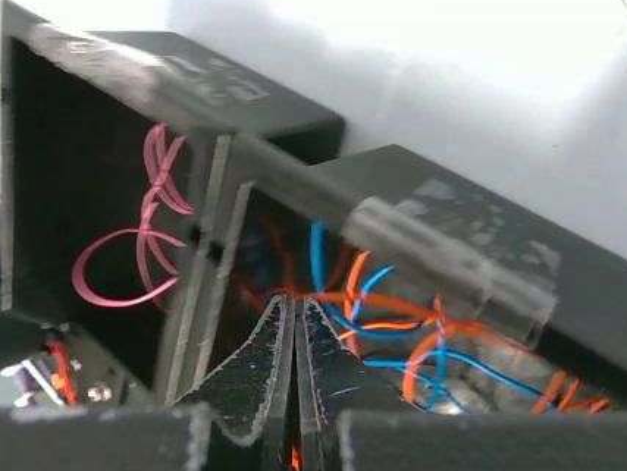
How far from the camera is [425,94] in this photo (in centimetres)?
19.9

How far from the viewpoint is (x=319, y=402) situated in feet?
0.259

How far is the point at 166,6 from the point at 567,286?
219 mm

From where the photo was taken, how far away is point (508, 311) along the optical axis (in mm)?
117

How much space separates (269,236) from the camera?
0.580 feet

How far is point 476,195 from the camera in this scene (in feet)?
0.582

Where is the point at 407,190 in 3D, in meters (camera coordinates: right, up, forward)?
(0.025, 0.012, 0.154)

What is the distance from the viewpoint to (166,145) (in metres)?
0.278

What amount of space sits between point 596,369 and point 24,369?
1.543 ft

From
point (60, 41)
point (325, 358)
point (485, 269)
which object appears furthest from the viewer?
point (60, 41)

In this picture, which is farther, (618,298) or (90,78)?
(90,78)

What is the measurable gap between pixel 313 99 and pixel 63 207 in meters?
0.129

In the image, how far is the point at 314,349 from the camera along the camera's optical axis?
0.102m

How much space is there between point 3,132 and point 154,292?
0.116 metres

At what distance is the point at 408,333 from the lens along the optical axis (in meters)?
0.220

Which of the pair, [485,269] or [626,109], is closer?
[485,269]

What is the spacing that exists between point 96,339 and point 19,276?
0.162 feet

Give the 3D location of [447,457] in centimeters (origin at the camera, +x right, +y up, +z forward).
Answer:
(0.8, -1.3, 3.2)

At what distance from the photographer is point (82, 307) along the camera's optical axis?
30.3 cm

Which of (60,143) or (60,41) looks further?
(60,143)

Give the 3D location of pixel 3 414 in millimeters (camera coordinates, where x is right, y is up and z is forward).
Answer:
(-19, -11, 34)

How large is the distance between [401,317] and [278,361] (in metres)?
0.131

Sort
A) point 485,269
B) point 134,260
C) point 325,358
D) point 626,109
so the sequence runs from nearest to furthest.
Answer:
point 325,358 → point 485,269 → point 626,109 → point 134,260
